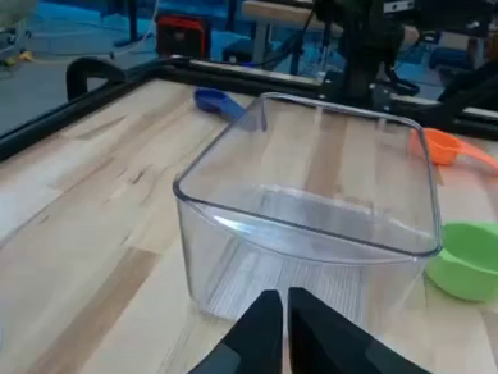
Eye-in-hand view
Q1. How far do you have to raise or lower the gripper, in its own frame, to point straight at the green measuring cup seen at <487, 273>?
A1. 3.2 inches down

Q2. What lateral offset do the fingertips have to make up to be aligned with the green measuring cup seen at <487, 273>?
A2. 7.0 inches right

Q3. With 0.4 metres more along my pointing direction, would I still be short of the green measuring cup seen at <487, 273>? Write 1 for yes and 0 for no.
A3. 0

